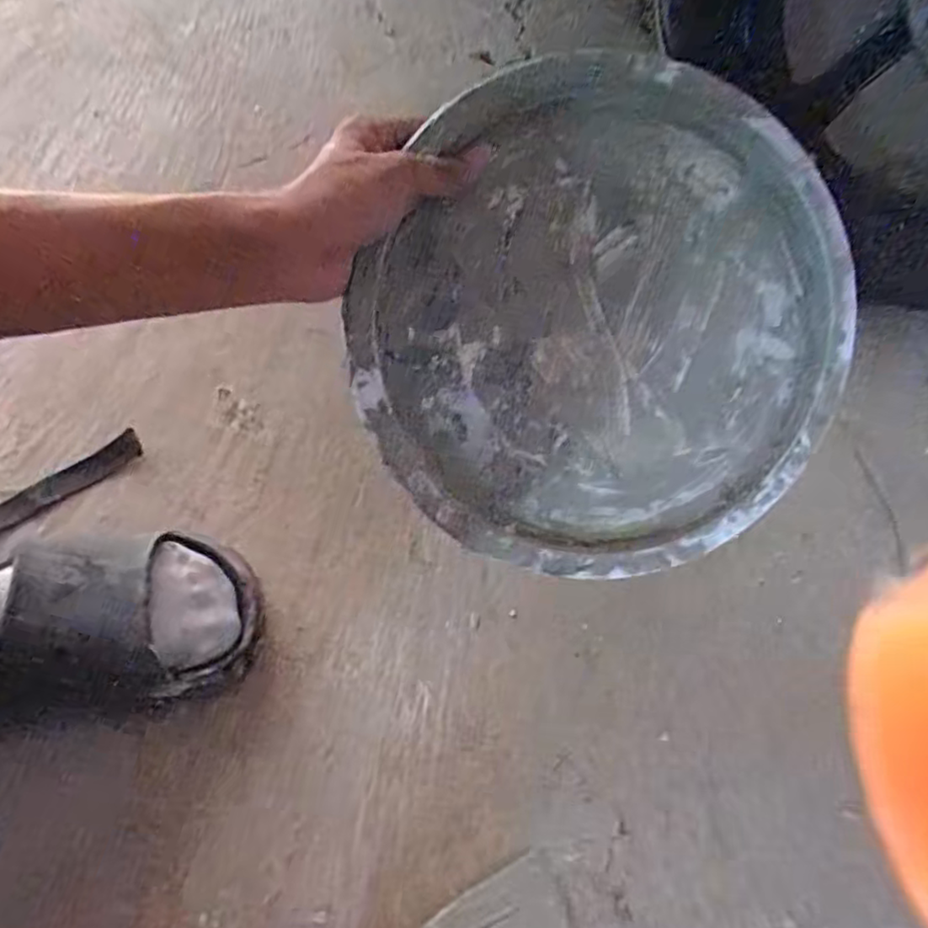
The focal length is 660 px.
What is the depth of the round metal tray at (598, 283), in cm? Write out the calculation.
Opposite edges: (598, 49), (598, 579)
Physical size ≈ 31.3 cm
Apparent size = 579 - 49 = 530 px
Depth = focal length * physical size / apparent size = 660 * 31.3 / 530 = 39.0 cm
